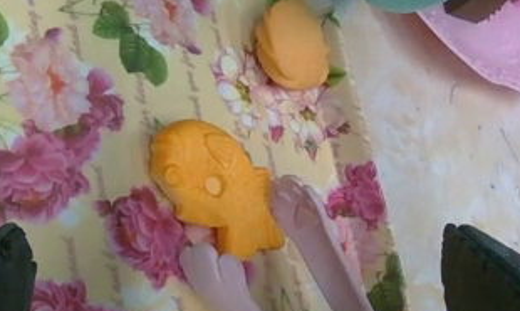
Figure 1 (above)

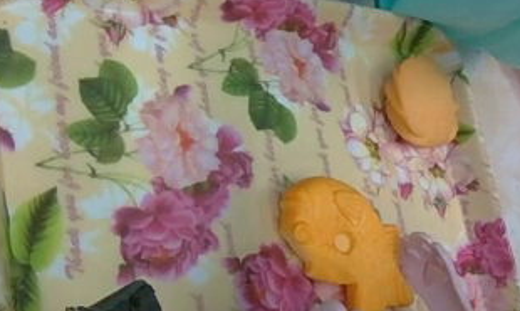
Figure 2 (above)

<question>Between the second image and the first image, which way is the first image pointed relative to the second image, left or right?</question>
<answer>Right</answer>
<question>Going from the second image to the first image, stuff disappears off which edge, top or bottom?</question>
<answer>Top</answer>
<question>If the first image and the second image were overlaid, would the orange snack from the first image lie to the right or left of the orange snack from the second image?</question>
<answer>Left</answer>
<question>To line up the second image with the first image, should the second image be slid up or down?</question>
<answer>Up</answer>
